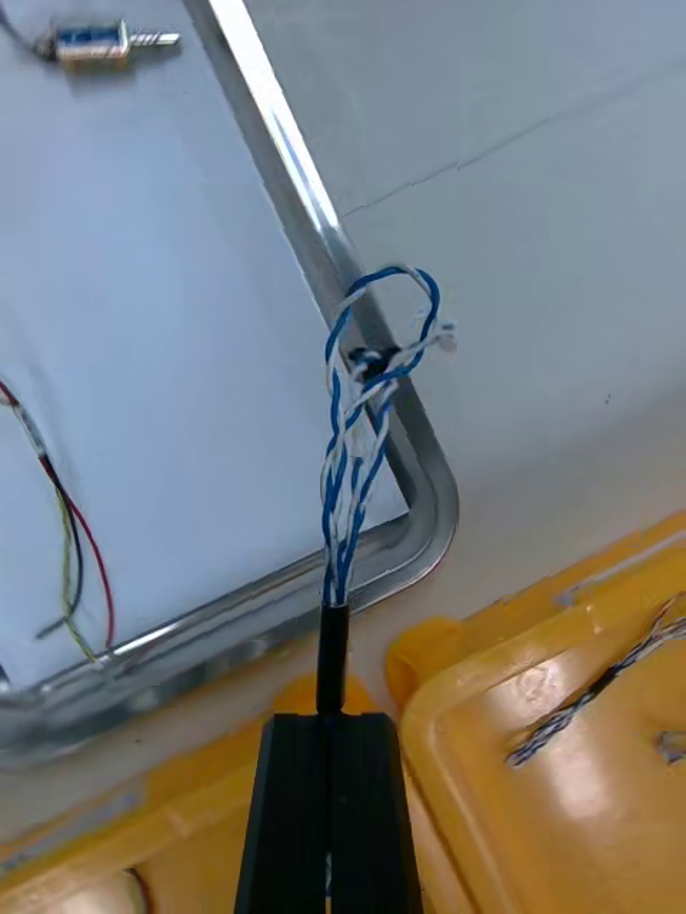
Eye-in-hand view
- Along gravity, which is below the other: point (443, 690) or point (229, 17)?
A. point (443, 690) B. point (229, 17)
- B.
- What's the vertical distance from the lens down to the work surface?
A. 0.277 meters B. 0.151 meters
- A.
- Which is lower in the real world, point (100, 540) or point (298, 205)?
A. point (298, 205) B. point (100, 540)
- B.
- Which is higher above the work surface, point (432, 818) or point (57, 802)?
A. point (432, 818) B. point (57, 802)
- A.
